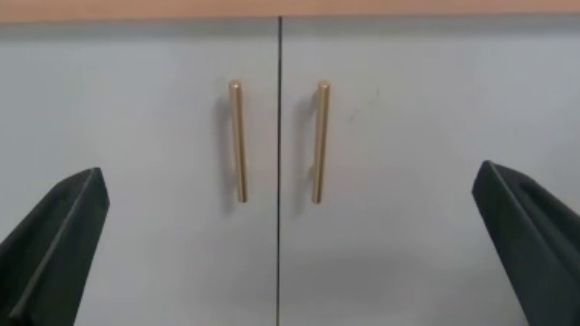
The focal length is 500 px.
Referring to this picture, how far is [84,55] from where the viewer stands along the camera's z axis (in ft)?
1.35

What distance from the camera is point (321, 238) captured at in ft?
1.89

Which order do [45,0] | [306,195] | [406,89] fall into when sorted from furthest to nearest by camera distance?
[306,195]
[406,89]
[45,0]

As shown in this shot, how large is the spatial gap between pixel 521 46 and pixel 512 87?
1.60 inches

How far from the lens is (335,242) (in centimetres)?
58.3

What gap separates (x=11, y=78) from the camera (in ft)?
1.38

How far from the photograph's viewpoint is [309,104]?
17.92 inches

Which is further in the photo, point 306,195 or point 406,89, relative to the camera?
point 306,195

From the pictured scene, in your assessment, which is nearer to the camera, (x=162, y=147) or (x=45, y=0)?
(x=45, y=0)

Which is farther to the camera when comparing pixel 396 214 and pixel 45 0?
pixel 396 214

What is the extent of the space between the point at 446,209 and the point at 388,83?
186mm

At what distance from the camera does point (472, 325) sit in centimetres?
72.5

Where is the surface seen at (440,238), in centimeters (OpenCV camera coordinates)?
(17.6, 9.0, 59.1)

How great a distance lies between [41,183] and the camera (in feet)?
1.65

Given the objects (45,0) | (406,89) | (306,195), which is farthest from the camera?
(306,195)

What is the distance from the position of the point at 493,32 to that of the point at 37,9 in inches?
14.21

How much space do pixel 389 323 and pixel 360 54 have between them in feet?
1.44

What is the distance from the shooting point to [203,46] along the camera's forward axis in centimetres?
41.2

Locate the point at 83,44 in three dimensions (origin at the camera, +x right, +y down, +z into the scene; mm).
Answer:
(-170, -97, 405)

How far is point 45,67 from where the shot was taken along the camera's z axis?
0.41m

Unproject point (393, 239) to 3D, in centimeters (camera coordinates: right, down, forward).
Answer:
(12.0, 9.1, 58.7)

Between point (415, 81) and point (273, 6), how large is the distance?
0.14 metres

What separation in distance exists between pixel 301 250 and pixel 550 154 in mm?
282
